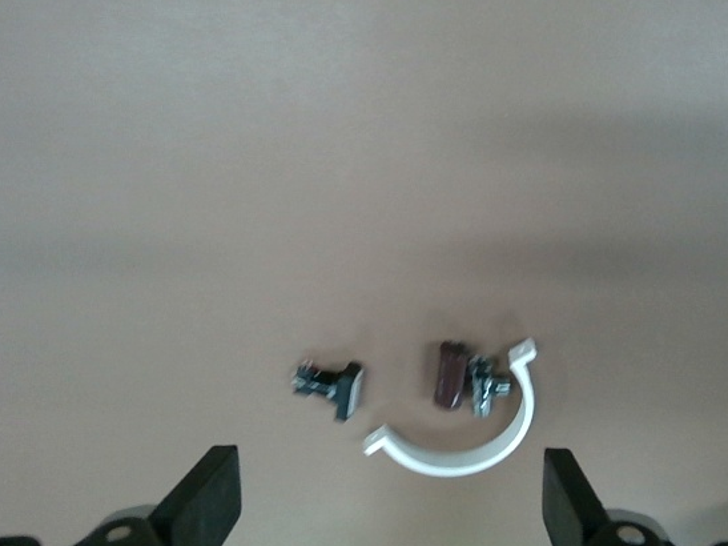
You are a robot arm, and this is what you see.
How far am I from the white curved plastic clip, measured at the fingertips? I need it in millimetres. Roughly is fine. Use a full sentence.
The straight-line distance between the gripper tips and the white curved plastic clip is 392 mm.
